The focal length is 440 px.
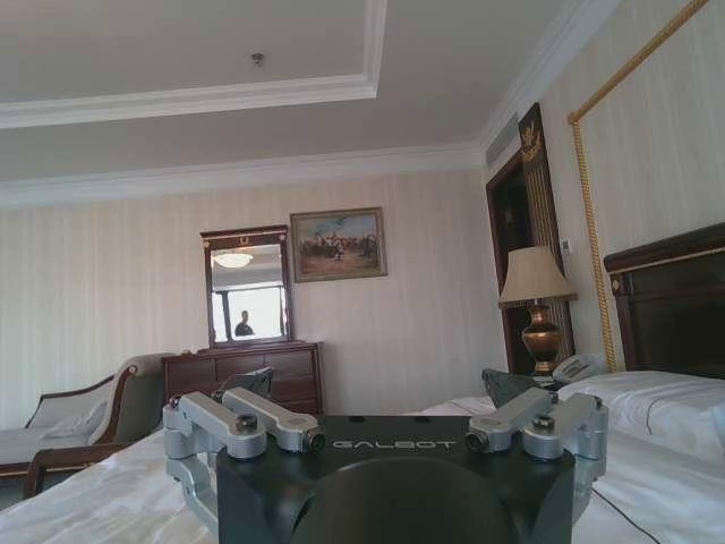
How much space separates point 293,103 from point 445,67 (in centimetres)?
99.3

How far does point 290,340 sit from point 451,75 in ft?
7.514

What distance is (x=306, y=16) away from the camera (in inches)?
90.70

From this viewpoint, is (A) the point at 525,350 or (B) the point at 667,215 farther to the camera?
(A) the point at 525,350

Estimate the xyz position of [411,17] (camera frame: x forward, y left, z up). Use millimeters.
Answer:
(2227, -274, 1304)

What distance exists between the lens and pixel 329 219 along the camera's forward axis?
3798 millimetres

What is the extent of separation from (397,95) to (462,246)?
1414 mm

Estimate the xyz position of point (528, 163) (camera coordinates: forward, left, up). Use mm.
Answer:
(2884, -1115, 727)

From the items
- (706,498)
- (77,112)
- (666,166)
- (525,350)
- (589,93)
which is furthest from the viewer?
(525,350)

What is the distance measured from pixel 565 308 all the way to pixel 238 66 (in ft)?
7.928

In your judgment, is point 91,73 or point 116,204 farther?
point 116,204

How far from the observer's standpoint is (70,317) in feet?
11.984

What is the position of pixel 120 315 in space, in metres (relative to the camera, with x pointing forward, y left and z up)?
(3.668, 1.974, -0.338)

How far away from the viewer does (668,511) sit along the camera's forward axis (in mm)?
615

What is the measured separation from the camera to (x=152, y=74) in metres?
2.628

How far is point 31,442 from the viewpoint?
114.41 inches

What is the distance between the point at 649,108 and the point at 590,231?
2.177ft

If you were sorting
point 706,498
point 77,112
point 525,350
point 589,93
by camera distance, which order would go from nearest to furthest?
1. point 706,498
2. point 589,93
3. point 77,112
4. point 525,350

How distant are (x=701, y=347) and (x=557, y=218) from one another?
1215mm

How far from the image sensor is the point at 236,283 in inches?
145.16

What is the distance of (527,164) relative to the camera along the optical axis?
2.905 meters

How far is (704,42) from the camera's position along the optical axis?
1.494 metres

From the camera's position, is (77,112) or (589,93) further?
(77,112)
